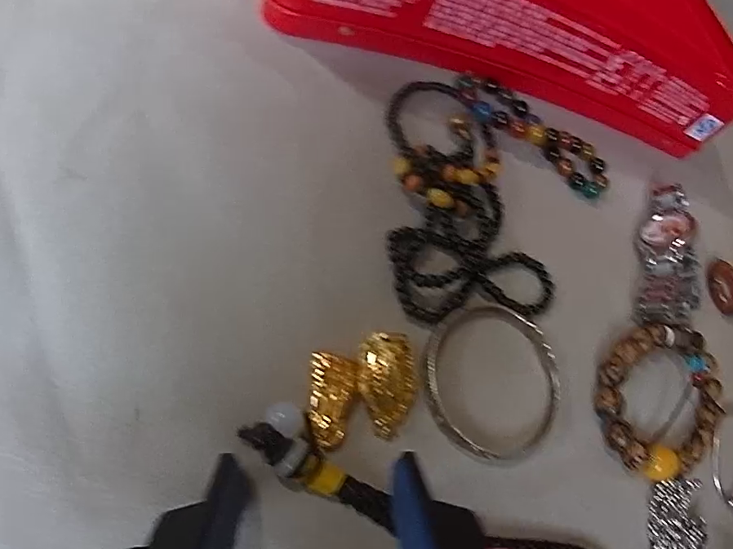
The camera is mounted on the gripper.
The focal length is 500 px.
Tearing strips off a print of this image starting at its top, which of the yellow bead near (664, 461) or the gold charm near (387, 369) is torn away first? The gold charm.
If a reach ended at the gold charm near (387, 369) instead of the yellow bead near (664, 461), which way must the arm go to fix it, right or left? Right.
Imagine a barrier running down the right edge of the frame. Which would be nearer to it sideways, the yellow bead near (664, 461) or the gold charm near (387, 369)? The yellow bead.
